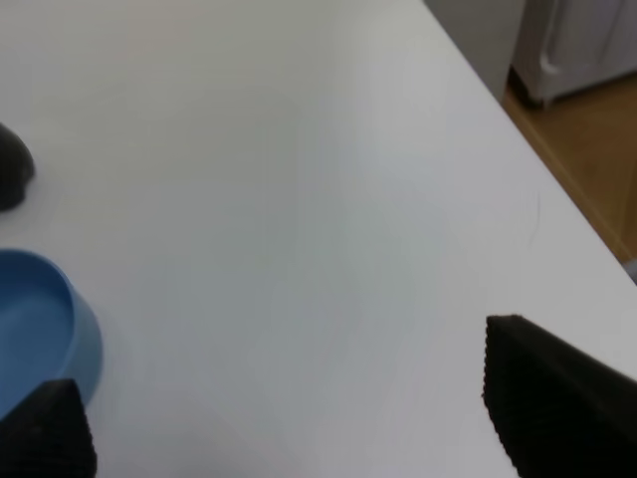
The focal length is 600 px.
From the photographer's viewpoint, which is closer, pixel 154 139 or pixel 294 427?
pixel 294 427

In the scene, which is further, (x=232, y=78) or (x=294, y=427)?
(x=232, y=78)

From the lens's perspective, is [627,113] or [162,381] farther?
[627,113]

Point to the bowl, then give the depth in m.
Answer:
(41, 323), 0.389 m

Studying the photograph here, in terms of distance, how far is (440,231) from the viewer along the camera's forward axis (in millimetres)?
409

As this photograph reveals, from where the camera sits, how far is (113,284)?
1.341ft

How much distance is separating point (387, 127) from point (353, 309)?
15.9cm

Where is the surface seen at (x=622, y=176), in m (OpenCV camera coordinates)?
(0.684, -0.148, 1.354)

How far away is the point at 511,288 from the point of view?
382 mm

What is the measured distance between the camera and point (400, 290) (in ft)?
1.271

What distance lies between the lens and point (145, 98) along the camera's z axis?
0.505m

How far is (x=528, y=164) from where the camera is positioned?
1.434ft

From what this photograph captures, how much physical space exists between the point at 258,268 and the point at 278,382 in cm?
8.3

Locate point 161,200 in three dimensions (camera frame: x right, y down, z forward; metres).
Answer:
(-0.114, -0.031, 0.445)

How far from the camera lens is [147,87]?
511mm

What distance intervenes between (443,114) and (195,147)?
19.6 cm

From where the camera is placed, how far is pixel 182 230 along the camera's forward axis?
0.428 metres

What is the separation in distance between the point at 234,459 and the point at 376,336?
110mm
